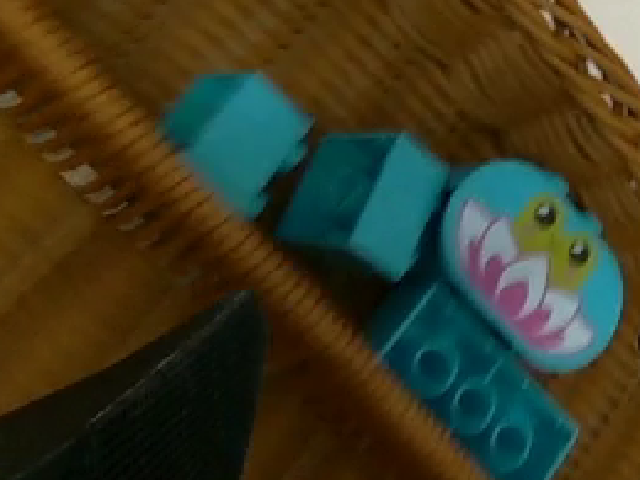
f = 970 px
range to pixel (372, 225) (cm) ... 23.4
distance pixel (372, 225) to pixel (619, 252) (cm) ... 8.7
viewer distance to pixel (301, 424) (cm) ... 25.4
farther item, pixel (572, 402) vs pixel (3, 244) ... pixel (572, 402)
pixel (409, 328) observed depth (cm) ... 24.6
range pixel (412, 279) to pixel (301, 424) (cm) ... 4.7
